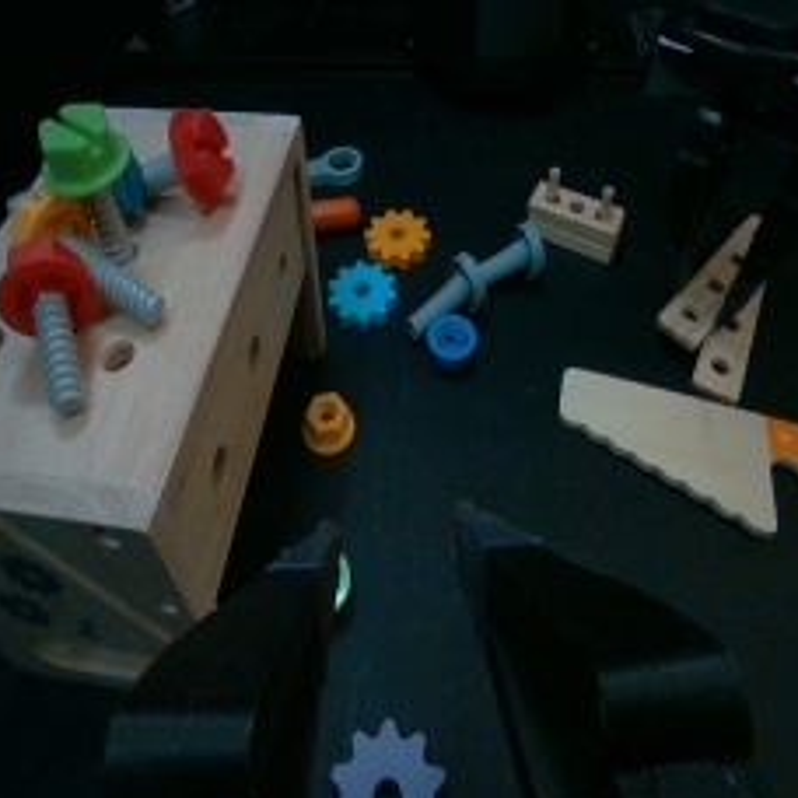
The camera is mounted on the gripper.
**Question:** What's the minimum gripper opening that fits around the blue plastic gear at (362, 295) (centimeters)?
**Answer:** 4.5

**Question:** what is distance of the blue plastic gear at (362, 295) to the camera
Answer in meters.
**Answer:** 0.407

